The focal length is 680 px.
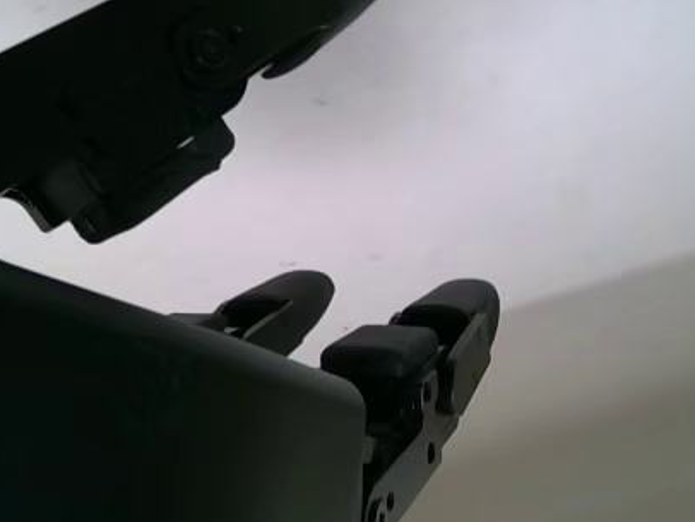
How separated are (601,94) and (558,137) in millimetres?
36

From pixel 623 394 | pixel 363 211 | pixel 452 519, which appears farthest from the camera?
pixel 623 394

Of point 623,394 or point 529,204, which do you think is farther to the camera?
point 623,394

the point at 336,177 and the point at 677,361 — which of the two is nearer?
the point at 336,177

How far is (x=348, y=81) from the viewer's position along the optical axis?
316 millimetres

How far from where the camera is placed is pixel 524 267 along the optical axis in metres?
0.58

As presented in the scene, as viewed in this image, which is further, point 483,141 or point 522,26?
point 483,141

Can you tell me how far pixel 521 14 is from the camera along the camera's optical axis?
1.005ft

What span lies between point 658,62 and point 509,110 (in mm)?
86

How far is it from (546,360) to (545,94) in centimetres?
52.1

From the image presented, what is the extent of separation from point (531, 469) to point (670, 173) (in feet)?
1.26

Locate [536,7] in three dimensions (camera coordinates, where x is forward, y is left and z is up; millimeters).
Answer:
(306, -86, 116)

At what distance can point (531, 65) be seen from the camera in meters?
0.34

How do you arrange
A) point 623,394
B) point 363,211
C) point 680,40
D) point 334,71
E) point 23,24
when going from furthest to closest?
point 623,394 → point 363,211 → point 680,40 → point 334,71 → point 23,24

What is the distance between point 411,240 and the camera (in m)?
0.47

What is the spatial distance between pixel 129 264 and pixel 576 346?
600mm

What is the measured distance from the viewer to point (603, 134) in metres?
0.42

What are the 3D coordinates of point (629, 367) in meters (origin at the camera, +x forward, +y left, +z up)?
(0.823, -0.332, -0.124)

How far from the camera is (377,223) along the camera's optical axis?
442 millimetres

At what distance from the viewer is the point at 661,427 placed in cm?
77.8

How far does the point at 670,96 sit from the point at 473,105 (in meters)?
0.14

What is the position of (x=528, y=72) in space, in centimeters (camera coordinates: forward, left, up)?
(34.5, -9.2, 9.7)

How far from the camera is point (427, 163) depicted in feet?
1.30
